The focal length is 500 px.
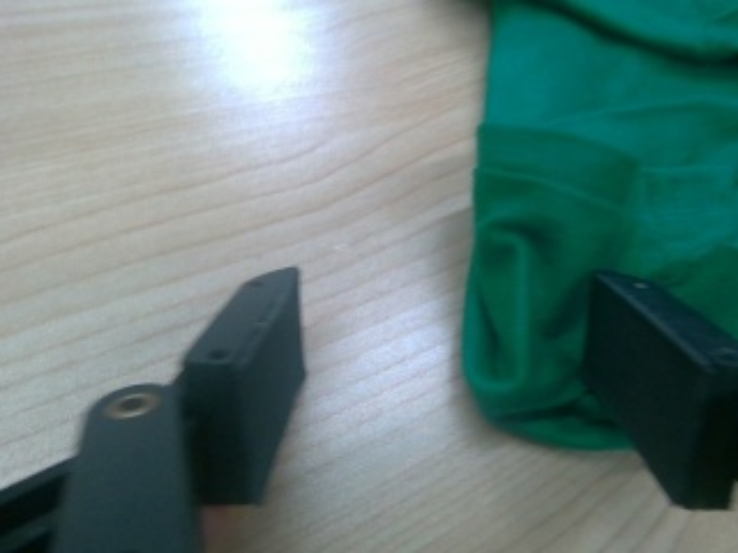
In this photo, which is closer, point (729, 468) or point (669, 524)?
point (729, 468)

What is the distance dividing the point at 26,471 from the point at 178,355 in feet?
0.11

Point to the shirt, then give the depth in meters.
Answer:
[536,286], 0.094 meters

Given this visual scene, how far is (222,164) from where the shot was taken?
137mm

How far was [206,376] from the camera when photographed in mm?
66

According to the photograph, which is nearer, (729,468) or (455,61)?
(729,468)

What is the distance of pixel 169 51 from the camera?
0.16 m

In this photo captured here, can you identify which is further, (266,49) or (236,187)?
(266,49)

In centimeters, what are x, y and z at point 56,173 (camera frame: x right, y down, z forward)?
(-7.9, -2.6, 13.2)

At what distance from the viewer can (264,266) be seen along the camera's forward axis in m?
0.12

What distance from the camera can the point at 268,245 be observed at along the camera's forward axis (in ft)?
0.41

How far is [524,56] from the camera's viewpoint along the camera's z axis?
15.5 cm

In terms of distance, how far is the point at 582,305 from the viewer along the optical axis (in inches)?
3.73

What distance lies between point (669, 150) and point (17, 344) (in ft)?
0.52

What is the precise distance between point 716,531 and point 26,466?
0.13m

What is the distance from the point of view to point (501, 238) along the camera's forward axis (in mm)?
97

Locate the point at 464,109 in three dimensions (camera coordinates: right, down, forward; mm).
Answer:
(30, -52, 153)

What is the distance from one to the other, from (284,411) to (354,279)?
4.2cm
